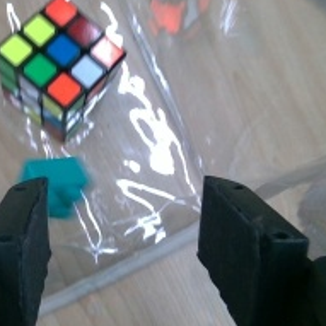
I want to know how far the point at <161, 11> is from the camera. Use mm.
311 millimetres.

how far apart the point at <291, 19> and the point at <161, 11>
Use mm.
119 millimetres.

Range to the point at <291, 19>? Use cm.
35.3 centimetres.

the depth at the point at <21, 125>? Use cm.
25.0 centimetres.

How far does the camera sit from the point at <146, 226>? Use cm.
26.2 centimetres.

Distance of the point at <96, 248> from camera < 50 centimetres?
Yes.

